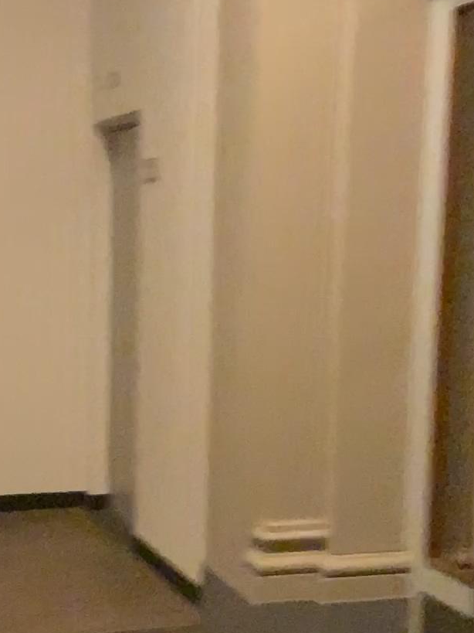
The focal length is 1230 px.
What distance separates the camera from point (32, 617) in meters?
4.63

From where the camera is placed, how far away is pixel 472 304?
13.6 feet

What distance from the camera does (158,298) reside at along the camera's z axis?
494 cm

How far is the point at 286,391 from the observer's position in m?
4.05

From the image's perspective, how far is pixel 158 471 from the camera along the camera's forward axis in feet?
16.2

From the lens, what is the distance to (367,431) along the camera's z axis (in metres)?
4.14

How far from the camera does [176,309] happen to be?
4.68 metres

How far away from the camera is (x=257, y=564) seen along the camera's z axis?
13.1ft

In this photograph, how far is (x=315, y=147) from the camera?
12.9 feet
